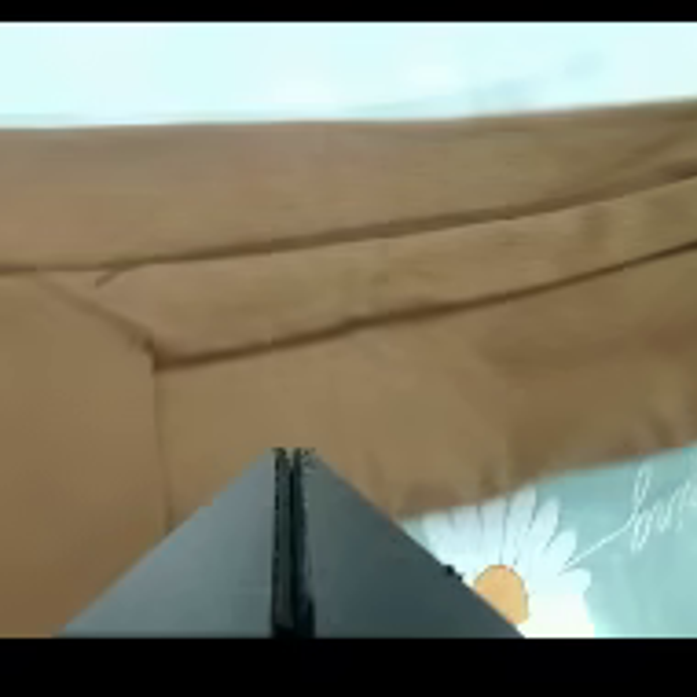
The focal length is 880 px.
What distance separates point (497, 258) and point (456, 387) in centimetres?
6.9

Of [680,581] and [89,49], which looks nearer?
[89,49]

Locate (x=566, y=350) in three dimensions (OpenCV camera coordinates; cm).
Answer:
(10.7, 0.1, 44.0)

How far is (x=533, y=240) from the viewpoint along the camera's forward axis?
1.434ft

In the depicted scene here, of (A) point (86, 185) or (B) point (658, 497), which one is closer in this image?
(A) point (86, 185)

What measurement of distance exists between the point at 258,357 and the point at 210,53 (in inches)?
4.79

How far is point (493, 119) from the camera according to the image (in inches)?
17.00

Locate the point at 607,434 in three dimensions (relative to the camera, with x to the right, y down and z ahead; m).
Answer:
(0.129, 0.043, 0.448)

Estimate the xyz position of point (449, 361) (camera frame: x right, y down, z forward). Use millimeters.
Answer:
(45, 6, 396)

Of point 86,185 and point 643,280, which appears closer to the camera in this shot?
point 86,185

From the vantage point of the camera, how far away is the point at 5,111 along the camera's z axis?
0.972 ft

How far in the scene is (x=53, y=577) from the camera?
0.940ft

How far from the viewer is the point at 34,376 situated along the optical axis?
291 mm

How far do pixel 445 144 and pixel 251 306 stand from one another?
13.4 cm

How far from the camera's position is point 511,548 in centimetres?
40.3

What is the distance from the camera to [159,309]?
32.0 cm

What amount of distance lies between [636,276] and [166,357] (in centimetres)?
27.2

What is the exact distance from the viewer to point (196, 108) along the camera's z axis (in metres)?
0.34

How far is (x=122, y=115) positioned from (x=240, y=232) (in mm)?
62

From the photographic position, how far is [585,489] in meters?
0.43

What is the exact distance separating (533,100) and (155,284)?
23.0 cm
